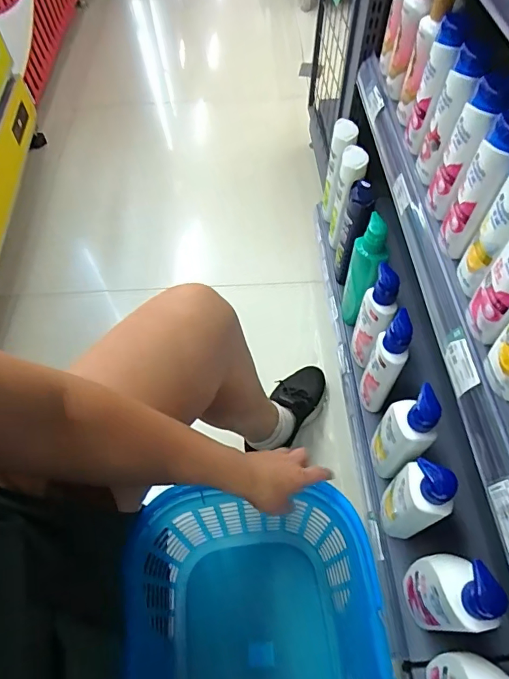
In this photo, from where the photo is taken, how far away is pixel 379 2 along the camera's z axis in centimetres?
70.5

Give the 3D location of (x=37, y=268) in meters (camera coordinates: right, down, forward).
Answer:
(-0.501, -0.165, 1.043)

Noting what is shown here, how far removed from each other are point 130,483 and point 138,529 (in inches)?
6.74

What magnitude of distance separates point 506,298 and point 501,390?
3.56 inches

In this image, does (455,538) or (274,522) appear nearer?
(455,538)

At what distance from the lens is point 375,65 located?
0.752 m

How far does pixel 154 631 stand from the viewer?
61.0cm

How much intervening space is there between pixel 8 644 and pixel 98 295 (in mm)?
925

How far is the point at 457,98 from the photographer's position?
1.663ft

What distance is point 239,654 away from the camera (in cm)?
72.8

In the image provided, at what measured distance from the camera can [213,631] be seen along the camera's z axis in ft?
2.443

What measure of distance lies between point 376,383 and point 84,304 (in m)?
0.739

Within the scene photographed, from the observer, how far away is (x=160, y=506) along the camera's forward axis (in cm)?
59.1

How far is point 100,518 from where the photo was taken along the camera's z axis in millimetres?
464

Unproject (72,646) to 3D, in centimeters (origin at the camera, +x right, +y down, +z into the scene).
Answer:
(-13.9, 23.4, 34.5)

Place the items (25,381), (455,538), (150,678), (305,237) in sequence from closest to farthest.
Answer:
(25,381) < (150,678) < (455,538) < (305,237)

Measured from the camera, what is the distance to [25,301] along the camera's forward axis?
1070mm

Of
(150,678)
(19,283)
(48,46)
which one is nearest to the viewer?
(150,678)

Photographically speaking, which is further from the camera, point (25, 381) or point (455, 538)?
point (455, 538)

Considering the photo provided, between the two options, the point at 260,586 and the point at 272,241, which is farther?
the point at 272,241

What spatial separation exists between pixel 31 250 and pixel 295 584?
87.9 cm

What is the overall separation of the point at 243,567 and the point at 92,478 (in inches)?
18.18

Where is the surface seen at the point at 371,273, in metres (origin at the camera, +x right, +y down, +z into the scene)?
(0.194, -0.109, 0.748)
